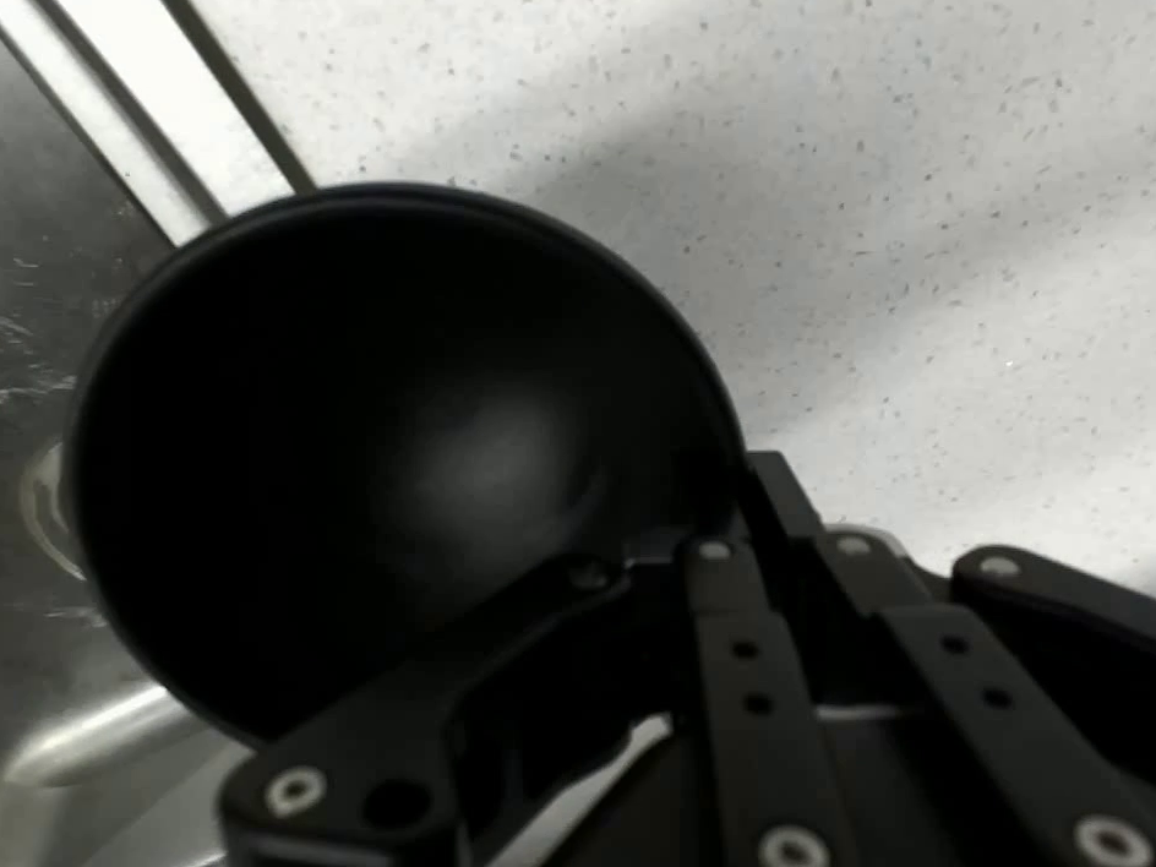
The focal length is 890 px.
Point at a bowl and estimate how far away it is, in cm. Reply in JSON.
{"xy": [355, 439], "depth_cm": 19.7}
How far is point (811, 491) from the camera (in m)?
0.36
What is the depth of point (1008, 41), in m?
0.27
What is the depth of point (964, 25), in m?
0.27
